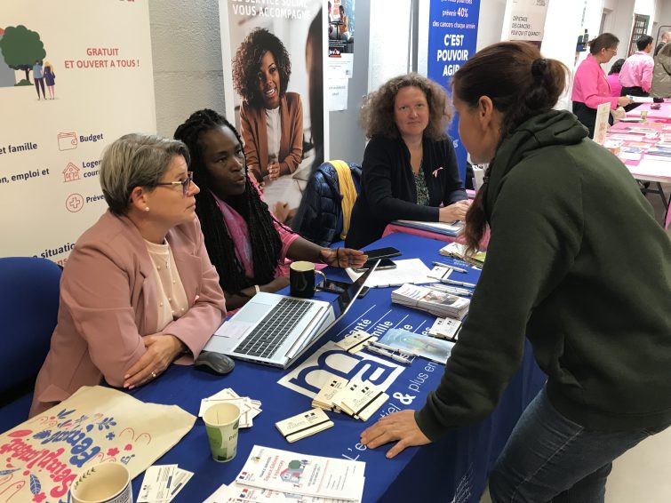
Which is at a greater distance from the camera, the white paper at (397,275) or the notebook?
The white paper.
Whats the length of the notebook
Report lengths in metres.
0.40 meters.
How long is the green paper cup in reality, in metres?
0.09 meters.
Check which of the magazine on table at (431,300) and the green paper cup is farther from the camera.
The magazine on table.
